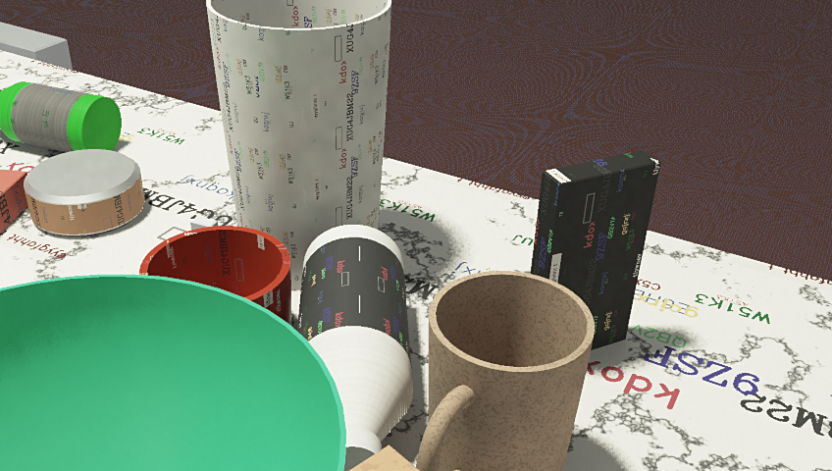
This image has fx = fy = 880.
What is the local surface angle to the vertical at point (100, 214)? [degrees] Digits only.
0
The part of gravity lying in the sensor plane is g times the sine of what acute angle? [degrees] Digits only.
58
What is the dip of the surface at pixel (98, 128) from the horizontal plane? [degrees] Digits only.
90
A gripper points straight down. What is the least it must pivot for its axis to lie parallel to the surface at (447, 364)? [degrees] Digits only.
1
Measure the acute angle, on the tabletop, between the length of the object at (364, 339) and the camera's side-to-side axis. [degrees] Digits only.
87
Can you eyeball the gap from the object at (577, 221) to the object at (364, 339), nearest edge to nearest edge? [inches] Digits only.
2.9
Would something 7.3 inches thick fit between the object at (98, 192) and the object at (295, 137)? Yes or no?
No.
